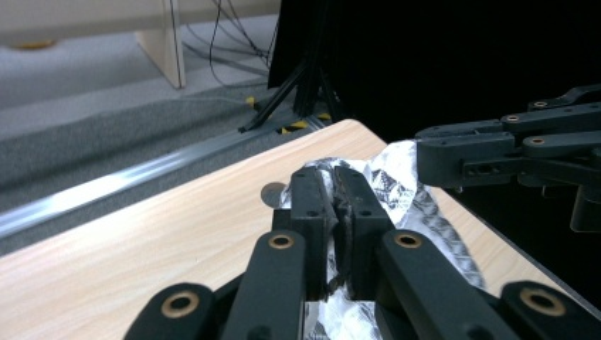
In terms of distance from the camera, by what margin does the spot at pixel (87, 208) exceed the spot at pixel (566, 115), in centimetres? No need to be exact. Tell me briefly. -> 95 cm.
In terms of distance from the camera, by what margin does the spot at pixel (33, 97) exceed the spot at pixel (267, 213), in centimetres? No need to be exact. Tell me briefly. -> 95 cm.
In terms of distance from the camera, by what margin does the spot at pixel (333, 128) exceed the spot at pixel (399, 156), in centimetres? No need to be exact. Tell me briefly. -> 43 cm.
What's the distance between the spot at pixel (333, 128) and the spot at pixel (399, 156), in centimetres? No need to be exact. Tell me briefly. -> 44 cm
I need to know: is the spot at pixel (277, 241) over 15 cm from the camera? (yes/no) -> no
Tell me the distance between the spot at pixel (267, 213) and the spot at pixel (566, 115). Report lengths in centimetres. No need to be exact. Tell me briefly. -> About 34 cm apart.
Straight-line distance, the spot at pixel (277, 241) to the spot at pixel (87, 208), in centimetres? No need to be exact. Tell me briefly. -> Around 129 cm.
